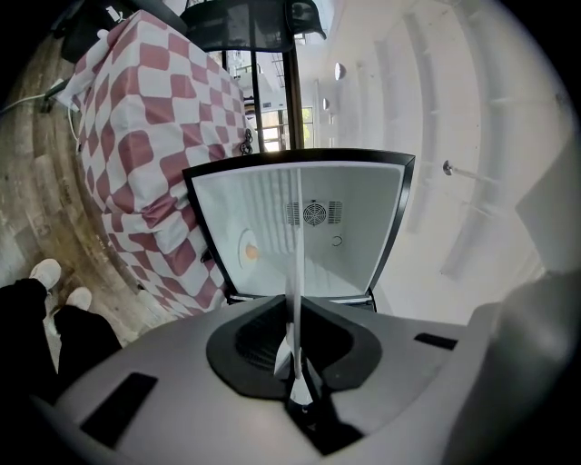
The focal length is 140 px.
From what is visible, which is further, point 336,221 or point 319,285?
point 336,221

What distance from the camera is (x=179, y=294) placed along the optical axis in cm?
28.7

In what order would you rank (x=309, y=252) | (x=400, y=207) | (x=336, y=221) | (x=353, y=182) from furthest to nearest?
1. (x=309, y=252)
2. (x=336, y=221)
3. (x=353, y=182)
4. (x=400, y=207)

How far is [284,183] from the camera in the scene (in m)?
0.428

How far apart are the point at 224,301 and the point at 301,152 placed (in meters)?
0.472

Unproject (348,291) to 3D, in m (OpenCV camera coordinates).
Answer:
(0.181, 0.187, 0.386)

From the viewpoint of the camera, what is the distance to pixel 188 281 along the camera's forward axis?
0.879ft

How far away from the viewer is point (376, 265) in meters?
0.310

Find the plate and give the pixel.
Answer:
(296, 291)

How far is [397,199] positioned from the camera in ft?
0.731

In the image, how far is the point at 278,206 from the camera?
471 mm

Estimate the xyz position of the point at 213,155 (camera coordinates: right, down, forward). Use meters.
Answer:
(-0.230, -0.228, 0.354)

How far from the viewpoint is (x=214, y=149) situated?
35.4 centimetres

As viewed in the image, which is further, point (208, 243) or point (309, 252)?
point (309, 252)

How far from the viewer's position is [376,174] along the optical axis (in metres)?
0.274

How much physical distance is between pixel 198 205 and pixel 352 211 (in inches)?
17.56

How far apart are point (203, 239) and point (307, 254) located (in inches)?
14.83

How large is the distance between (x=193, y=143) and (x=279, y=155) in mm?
251
